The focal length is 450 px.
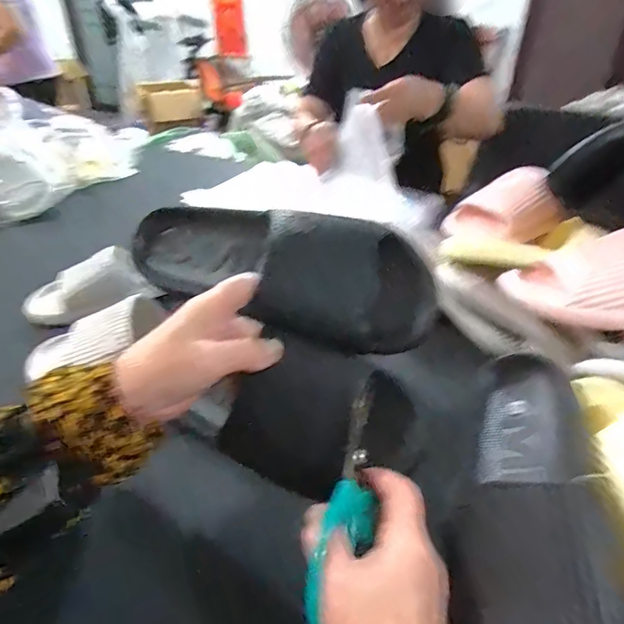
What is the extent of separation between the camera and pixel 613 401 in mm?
367

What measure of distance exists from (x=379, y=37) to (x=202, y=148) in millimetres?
1012

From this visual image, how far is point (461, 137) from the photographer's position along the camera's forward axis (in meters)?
1.239

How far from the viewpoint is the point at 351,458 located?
0.993 feet

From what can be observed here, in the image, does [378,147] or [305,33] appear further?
[305,33]

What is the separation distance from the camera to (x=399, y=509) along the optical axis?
0.275 metres

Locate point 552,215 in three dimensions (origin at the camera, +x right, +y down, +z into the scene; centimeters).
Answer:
(30.1, -12.1, 56.9)

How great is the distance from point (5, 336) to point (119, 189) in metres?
0.393

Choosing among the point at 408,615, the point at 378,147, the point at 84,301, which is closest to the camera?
the point at 408,615

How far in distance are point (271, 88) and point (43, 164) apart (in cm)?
186.6

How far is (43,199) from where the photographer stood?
902 millimetres

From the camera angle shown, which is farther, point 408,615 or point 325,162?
point 325,162

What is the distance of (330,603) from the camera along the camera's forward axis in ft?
0.799

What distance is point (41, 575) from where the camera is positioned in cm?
32.2

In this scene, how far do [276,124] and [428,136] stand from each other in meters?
1.428

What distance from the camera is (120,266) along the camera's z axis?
2.005ft

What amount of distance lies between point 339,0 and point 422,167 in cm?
134.3

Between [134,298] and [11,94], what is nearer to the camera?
[134,298]

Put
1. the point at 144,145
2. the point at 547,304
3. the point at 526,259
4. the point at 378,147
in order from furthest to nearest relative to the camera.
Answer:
the point at 144,145
the point at 378,147
the point at 526,259
the point at 547,304

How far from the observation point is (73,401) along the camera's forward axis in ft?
0.925

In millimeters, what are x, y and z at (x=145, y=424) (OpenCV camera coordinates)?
(-104, 70, 285)

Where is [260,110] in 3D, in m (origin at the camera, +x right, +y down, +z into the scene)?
(-0.294, -1.154, 2.600)

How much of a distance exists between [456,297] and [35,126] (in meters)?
1.205
